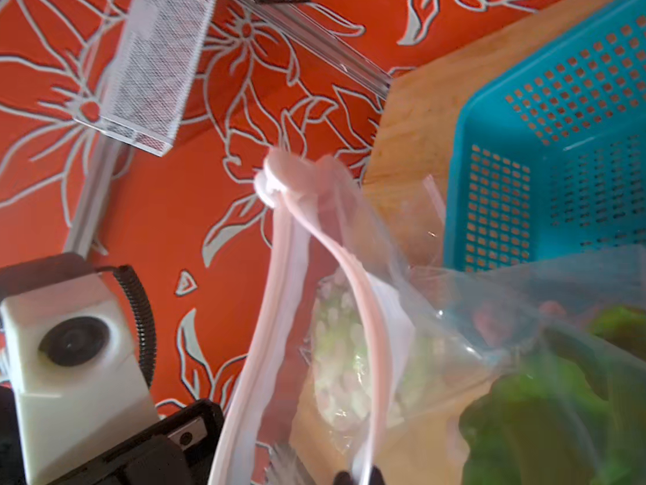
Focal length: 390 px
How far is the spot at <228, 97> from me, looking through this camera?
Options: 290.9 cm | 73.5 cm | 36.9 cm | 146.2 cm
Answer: 73.5 cm
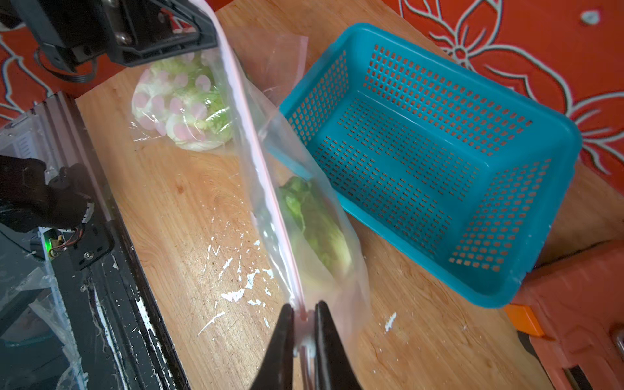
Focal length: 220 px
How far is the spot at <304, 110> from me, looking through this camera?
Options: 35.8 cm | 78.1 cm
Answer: 35.8 cm
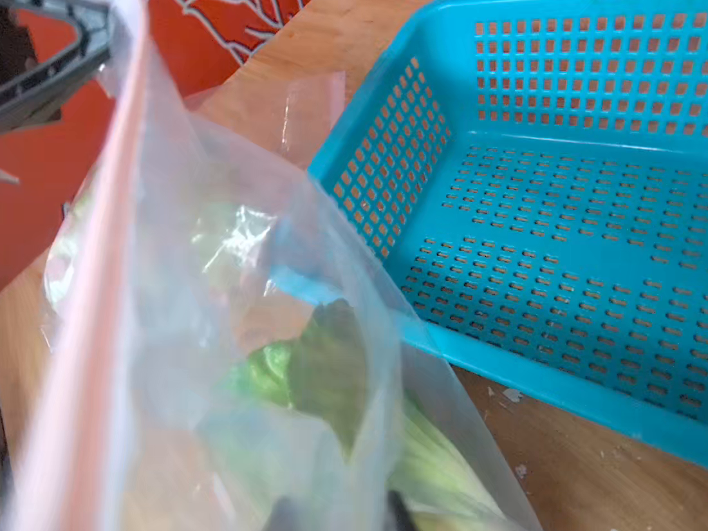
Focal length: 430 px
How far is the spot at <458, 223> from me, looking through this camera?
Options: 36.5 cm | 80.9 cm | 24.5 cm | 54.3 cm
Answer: 36.5 cm
